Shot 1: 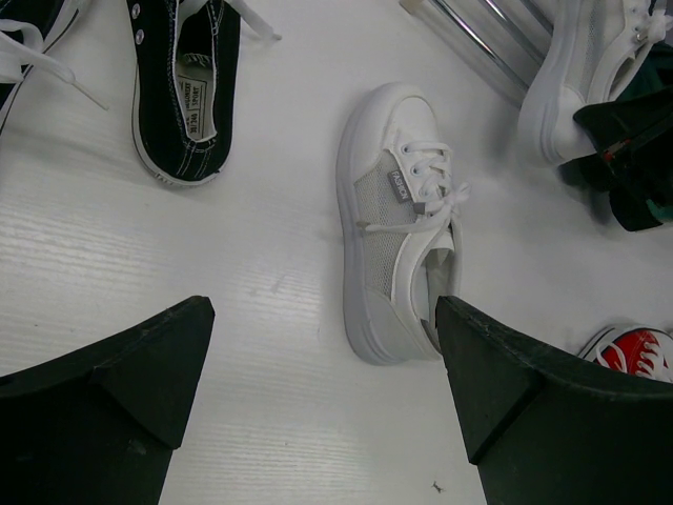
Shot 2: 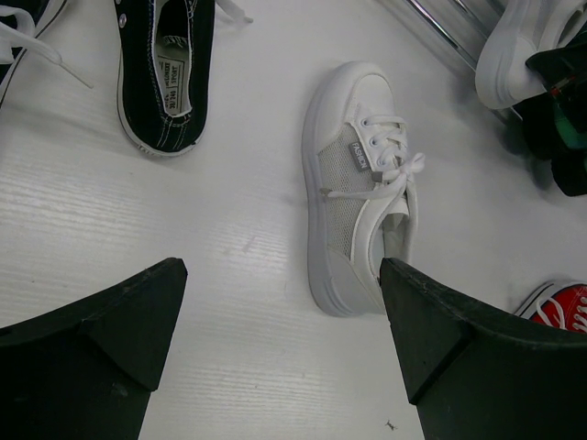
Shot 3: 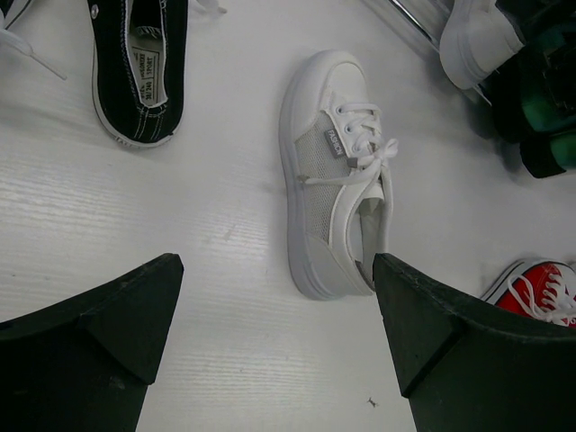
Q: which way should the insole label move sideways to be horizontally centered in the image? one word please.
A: Right.
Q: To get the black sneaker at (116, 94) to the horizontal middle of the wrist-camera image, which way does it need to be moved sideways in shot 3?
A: Right.
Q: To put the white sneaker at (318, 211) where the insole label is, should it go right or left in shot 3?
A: Left.
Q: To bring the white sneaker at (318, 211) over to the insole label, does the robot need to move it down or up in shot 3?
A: Up.
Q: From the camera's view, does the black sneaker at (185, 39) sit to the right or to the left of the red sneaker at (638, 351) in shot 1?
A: Left.
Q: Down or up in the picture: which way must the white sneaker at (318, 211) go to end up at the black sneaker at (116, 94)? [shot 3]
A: Up.
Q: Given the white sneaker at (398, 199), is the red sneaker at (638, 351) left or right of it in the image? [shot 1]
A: Right.
